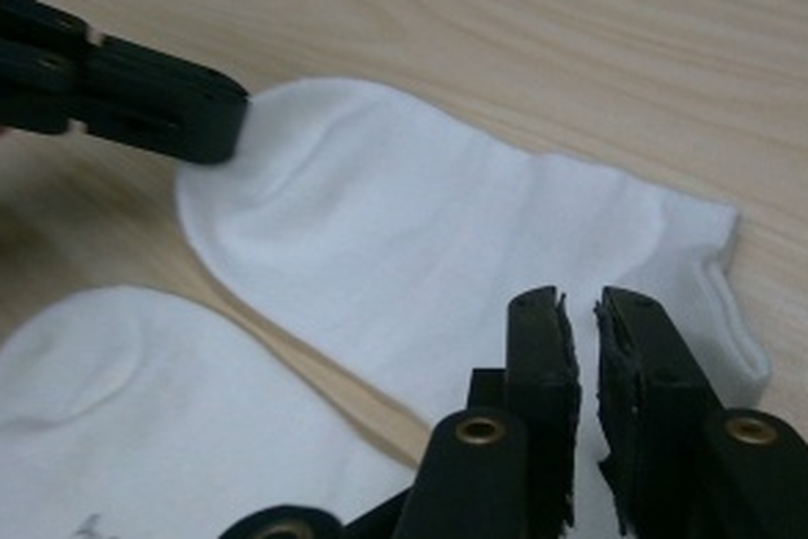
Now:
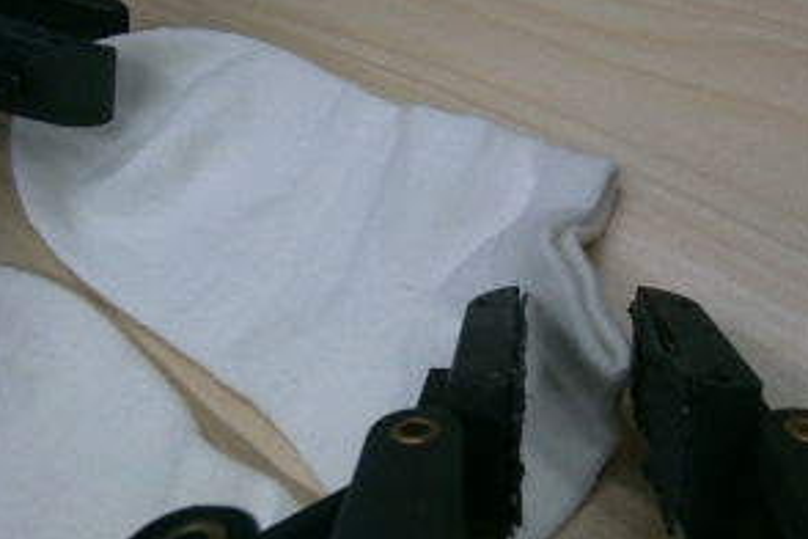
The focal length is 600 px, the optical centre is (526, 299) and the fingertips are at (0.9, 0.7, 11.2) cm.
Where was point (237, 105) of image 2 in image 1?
[375, 146]
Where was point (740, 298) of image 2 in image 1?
out of view
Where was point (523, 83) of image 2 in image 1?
[627, 137]
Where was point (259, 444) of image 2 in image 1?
[408, 448]
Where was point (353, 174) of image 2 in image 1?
[483, 212]
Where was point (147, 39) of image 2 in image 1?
[284, 92]
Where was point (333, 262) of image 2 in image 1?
[479, 287]
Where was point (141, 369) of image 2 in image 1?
[291, 383]
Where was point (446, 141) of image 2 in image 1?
[586, 186]
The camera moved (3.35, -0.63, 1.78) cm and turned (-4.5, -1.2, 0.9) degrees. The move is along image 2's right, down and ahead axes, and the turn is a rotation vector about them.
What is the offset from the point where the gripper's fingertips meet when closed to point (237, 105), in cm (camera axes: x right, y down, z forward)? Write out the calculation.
Match in image 1: (375, 146)
Lens distortion: small
Without the rotation = (375, 146) rotated by (4.5, 1.2, -0.9) degrees = (382, 98)
Parallax in x = 382 − 237 = 145 px
Pixels from centre = 382 − 526 = -144 px
Depth = (focal length × move right − pixels from centre × move ahead) / parallax = (600 × 3.35 − (-144) × 1.78) / 145 = (2010 − (-256.32)) / 145 = 2266.32 / 145 = 15.6 cm
Right of the camera = (x − centre x) × depth / focal length = (237 − 526) × 15.6 / 600 = -7.5 cm
Down from the camera = (y − centre y) × depth / focal length = (105 − 299) × 15.6 / 600 = -5.0 cm
From the fingertips = (right, down, depth) − fingertips = (-7.5, -5.0, 15.6) − (0.9, 0.7, 11.2) = (-8.4, -5.7, 4.4) cm
Between the fingers? no
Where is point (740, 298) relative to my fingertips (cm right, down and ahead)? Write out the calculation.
Match in image 1: out of view, so can't triangulate
Depth ≈ 11.7 cm
Right of the camera = (x − centre x) × depth / focal length = (740 − 526) × 11.7 / 600 = 4.2 cm
Down from the camera = (y − centre y) × depth / focal length = (298 − 299) × 11.7 / 600 = 0.0 cm
From the fingertips = (right, down, depth) − fingertips = (4.2, 0.0, 11.7) − (0.9, 0.7, 11.2) = (3.3, -0.7, 0.5) cm
Between the fingers? maybe
